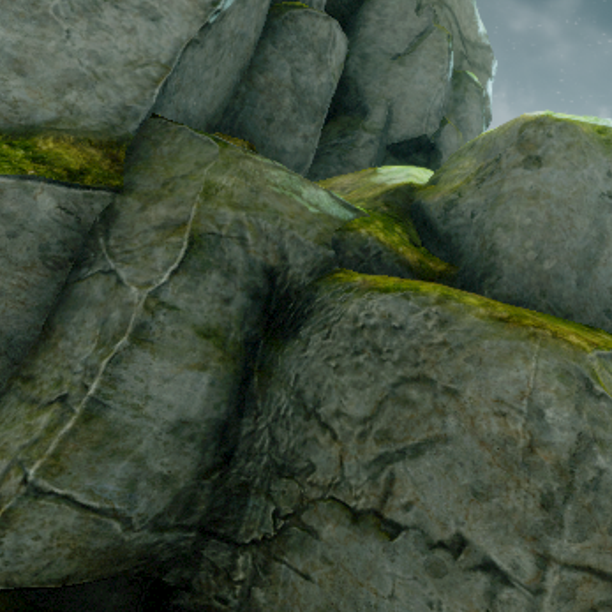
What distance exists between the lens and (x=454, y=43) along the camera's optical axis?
43.5ft

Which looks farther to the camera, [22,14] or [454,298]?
[22,14]

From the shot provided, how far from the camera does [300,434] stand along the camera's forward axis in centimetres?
594

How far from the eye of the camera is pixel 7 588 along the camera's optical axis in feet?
16.5

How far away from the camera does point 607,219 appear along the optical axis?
240 inches

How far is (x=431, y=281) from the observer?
6.35m

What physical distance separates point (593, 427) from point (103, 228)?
202 inches

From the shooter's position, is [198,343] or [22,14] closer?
[198,343]

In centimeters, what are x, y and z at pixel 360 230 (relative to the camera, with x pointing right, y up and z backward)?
(67, 90, -654)

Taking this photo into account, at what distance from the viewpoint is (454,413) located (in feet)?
16.1

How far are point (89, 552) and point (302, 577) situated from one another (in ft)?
6.14

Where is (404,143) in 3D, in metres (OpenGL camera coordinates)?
(2.27, 3.69, -12.34)

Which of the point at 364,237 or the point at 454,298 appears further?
the point at 364,237

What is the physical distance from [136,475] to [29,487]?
31.7 inches

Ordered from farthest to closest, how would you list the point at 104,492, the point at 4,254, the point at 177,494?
the point at 4,254 > the point at 177,494 > the point at 104,492

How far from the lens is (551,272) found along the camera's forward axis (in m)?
5.93

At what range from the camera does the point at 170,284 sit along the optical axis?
18.4 ft

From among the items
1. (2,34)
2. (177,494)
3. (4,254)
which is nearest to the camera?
(177,494)

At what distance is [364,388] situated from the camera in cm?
559

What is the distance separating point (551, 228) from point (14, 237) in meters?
5.59

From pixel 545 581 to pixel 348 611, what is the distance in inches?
71.0

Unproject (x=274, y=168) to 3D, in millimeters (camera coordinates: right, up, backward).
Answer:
(-342, 1652, -6739)

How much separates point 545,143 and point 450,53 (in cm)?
761
